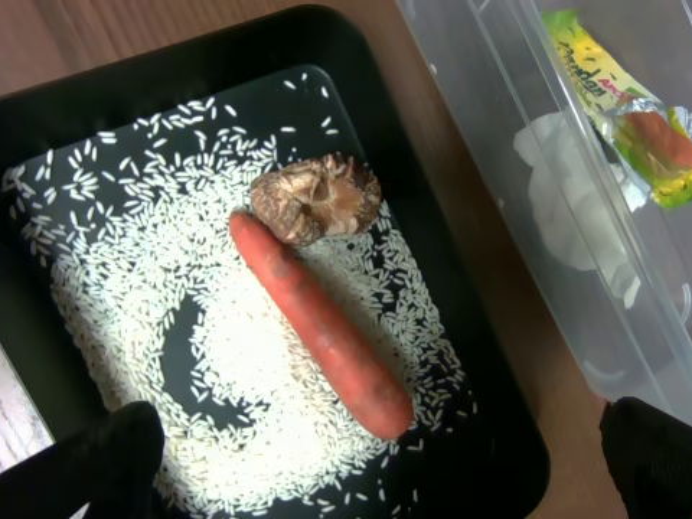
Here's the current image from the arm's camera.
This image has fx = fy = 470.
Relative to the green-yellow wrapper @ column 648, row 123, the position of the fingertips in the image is lower.
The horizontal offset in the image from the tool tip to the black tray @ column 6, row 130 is 15.4cm left.
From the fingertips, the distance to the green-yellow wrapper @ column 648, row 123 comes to 22.2cm.
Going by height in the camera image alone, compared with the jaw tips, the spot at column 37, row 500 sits lower.
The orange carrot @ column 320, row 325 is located 13.0cm from the end effector's fingertips.
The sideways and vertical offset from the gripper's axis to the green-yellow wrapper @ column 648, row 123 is 13.5cm right and 3.1cm up.
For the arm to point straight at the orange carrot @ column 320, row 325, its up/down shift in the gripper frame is 5.3cm down.
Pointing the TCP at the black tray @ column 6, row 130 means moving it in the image up.
